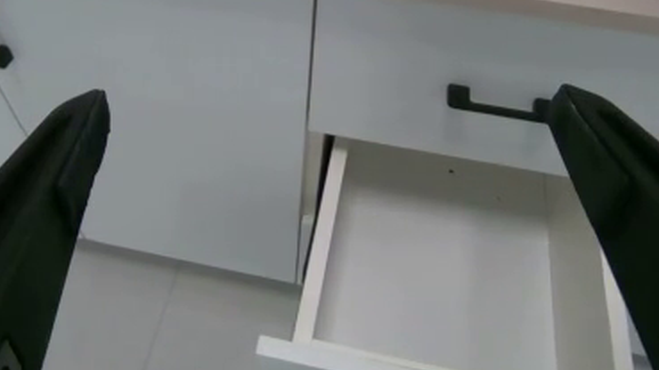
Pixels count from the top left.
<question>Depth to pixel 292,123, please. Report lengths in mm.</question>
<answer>611 mm.</answer>
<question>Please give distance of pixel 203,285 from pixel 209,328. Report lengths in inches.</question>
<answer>3.0 in.</answer>
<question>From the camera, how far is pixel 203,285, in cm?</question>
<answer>102.2 cm.</answer>
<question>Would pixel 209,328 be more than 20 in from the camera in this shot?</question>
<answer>Yes.</answer>
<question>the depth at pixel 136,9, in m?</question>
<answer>0.515 m.</answer>
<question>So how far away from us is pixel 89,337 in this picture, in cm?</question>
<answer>96.6 cm.</answer>
